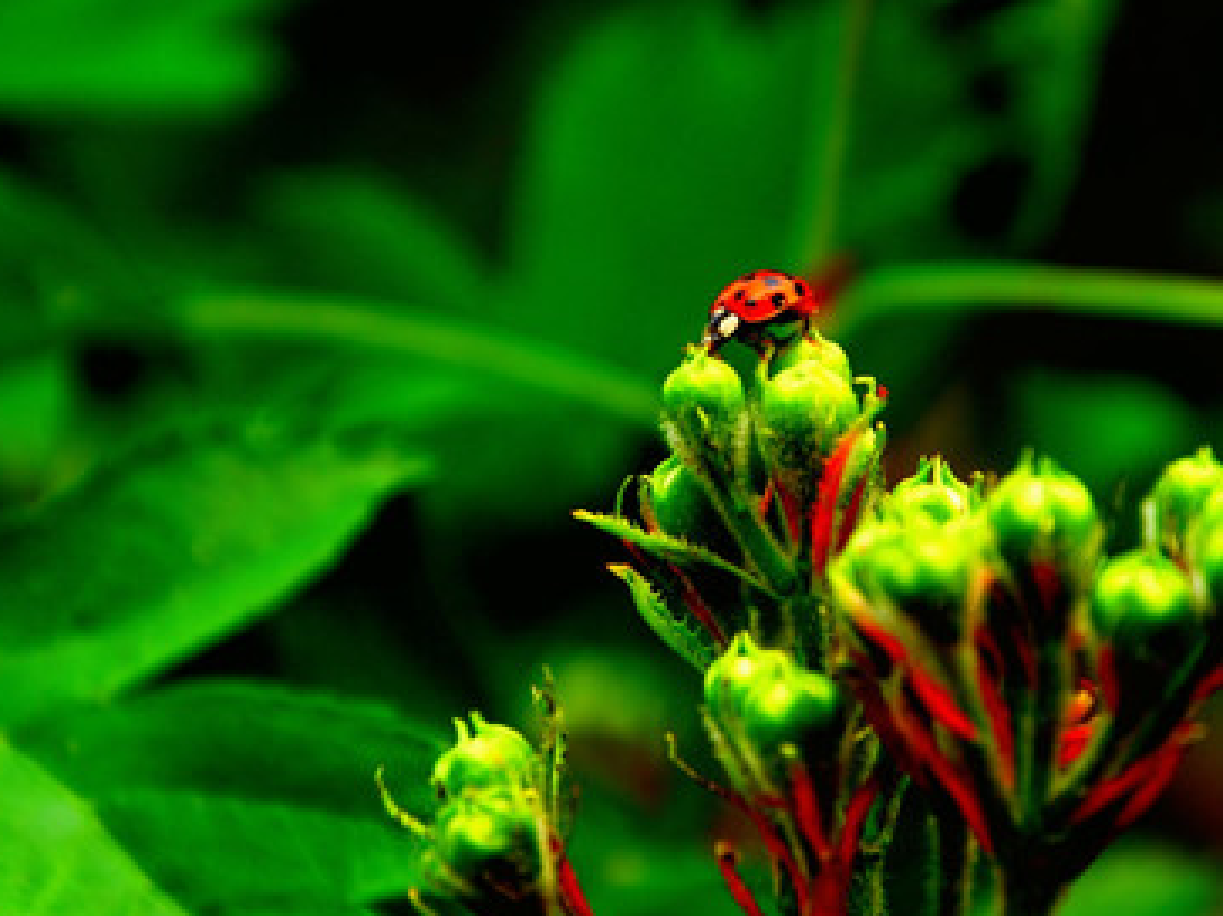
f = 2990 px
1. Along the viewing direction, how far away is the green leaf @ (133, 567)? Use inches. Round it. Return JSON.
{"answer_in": 8}
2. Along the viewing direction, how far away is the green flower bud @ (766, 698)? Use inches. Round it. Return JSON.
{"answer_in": 6}
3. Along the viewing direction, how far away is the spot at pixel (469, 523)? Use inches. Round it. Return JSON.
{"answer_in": 12}
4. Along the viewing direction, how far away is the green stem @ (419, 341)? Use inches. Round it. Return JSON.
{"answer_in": 11}
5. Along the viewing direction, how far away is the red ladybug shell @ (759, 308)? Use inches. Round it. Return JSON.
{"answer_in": 7}
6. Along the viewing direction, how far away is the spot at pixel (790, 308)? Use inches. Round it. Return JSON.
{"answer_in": 7}
